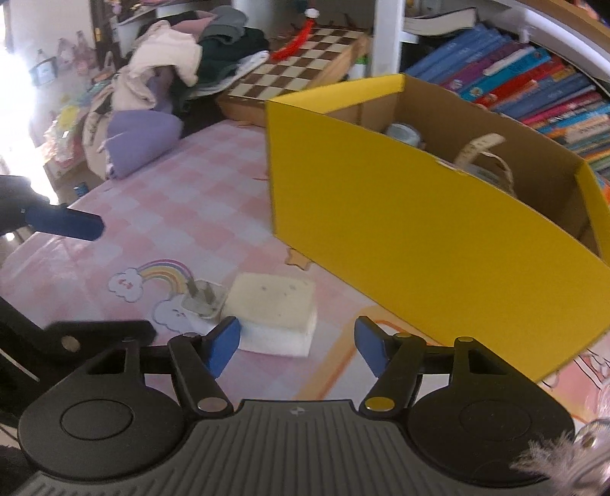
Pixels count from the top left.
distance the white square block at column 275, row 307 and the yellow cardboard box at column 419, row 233 Approx. 8.4 cm
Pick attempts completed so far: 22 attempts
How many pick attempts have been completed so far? 22 attempts have been completed so far.
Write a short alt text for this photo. A robot gripper reaches toward small objects on a pink patterned surface, with a yellow box and a row of books behind.
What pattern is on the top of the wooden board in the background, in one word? Checkered
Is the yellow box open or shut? The yellow box is open at the top.
